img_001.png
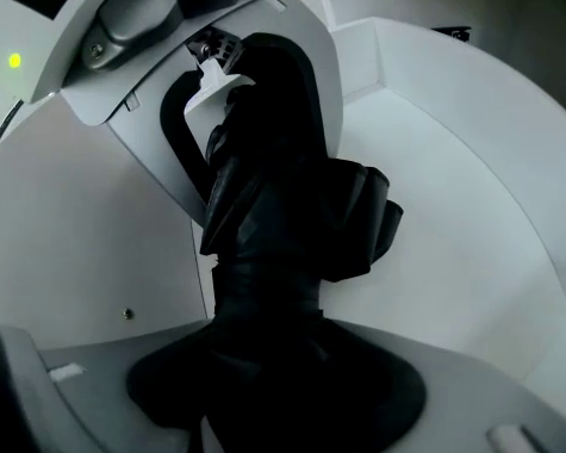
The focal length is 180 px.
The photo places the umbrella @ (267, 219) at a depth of 87 mm.
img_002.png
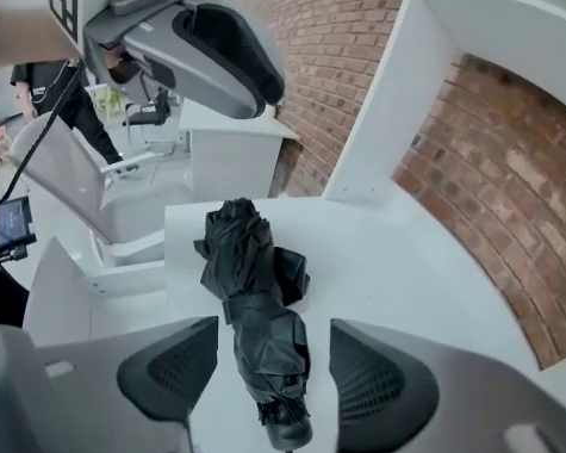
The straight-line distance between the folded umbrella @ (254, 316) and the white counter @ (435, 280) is 429 mm.
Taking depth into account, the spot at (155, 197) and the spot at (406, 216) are 1010 mm apart.
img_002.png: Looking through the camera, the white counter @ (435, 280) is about 342 mm away.
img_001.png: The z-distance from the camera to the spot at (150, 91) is 64 mm.
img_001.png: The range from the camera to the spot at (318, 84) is 89 mm.
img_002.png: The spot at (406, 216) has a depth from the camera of 470 mm.
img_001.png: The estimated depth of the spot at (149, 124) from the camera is 72 mm.
